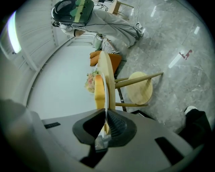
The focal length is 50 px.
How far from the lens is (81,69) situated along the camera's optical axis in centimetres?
144.6

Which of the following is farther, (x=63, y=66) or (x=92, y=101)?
(x=63, y=66)

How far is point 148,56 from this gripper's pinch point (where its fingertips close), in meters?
0.931

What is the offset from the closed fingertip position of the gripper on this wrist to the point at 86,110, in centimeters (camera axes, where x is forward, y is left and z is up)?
(82.1, 41.0, -46.2)

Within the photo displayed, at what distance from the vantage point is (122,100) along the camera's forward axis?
1.223 m

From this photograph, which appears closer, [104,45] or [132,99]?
[132,99]

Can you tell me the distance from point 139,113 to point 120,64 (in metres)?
1.229

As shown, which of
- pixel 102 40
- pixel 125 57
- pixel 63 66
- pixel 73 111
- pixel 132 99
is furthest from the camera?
pixel 102 40

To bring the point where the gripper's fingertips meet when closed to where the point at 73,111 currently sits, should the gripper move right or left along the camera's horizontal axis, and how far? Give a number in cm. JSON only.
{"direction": "left", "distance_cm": 66.4}

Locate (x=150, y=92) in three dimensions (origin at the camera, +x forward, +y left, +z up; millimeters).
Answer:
(379, -392, -68)

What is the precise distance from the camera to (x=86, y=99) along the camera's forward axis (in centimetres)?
104.1

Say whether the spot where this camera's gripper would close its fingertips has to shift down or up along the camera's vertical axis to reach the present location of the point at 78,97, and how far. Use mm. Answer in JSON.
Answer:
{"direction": "down", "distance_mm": 216}

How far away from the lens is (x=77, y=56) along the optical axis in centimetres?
175.4

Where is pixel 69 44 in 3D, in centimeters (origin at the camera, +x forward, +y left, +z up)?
(229.1, 243.5, 262.7)

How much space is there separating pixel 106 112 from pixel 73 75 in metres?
1.535

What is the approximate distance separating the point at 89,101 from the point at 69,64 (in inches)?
57.79

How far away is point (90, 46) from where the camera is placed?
8.208 feet

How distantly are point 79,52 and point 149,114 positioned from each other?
10.111ft

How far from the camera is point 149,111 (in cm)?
58.1

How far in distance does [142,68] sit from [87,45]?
3.234 m

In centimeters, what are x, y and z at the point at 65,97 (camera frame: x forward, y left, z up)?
(92.0, 93.2, -27.9)

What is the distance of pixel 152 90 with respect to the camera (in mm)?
364

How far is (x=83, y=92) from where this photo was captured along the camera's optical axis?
1102mm

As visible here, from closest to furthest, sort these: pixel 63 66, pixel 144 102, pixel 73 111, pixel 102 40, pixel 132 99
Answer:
pixel 144 102 → pixel 132 99 → pixel 73 111 → pixel 63 66 → pixel 102 40

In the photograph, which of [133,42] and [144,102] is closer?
[144,102]

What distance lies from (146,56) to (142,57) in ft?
0.235

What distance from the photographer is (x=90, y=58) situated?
1665mm
